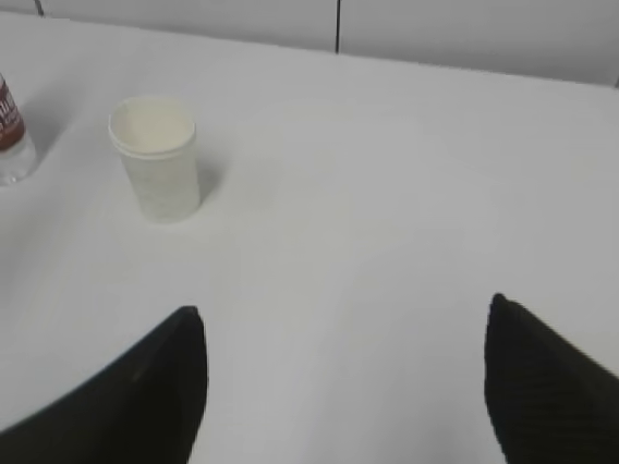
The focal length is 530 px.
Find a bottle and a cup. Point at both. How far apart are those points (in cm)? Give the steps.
Bottle: pixel (17, 151), depth ≈ 49.0 cm
Cup: pixel (150, 127), depth ≈ 47.0 cm
Gap in the image plane ≈ 12.9 cm
Depth gap = 49.0 - 47.0 = 2.0 cm
Distance = sqrt(gap in the image plane^2 + depth gap^2) = sqrt(12.9^2 + 2.0^2) = 13.1 cm
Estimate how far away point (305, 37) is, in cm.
72.7
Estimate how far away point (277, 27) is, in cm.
72.0
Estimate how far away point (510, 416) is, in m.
0.106
